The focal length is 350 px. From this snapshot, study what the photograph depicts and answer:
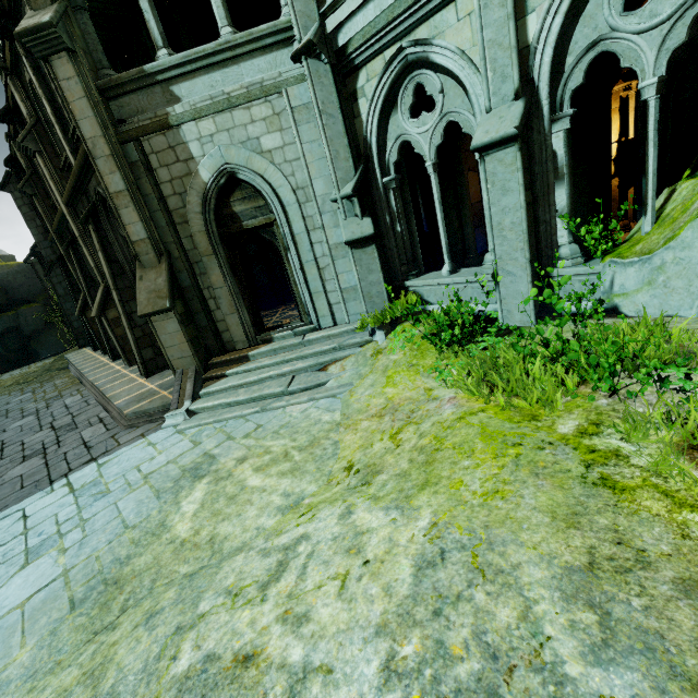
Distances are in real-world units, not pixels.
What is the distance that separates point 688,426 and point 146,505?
20.4 feet

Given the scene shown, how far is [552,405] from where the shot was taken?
344 centimetres

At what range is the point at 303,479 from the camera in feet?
15.3

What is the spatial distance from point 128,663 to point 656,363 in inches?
198

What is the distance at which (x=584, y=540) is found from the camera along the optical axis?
2234 mm

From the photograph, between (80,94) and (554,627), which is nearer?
(554,627)

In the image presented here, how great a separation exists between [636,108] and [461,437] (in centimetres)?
979

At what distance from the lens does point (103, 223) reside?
9.12m

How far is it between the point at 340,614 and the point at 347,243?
624 centimetres

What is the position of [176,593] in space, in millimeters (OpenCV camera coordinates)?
(-1673, 2369, 3377)

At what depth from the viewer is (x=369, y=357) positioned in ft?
23.8

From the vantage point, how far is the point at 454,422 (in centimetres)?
382

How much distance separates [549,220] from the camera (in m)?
5.52

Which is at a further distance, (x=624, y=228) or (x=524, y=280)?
(x=624, y=228)

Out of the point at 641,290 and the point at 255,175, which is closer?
the point at 641,290

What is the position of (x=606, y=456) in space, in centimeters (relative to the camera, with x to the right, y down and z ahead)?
(207, 86, 280)

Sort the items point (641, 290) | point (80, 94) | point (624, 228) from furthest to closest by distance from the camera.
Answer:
1. point (624, 228)
2. point (80, 94)
3. point (641, 290)

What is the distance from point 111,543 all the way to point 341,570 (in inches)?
140

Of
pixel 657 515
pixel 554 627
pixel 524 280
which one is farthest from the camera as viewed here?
pixel 524 280

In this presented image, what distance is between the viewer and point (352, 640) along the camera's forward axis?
6.95 ft

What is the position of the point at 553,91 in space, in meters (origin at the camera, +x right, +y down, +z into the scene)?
(2.90, -3.66, 4.95)

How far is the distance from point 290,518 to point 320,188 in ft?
21.2

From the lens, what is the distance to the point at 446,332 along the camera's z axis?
18.6ft
